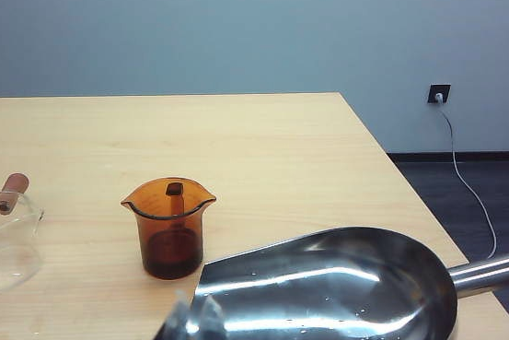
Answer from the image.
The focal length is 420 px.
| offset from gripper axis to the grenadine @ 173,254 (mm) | 42 to the left and 155 down |
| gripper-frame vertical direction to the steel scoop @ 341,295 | down |
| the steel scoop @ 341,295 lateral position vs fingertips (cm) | 8 to the right |
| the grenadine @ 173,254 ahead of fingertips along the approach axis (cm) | 17 |
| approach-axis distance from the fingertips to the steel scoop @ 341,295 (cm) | 13 |
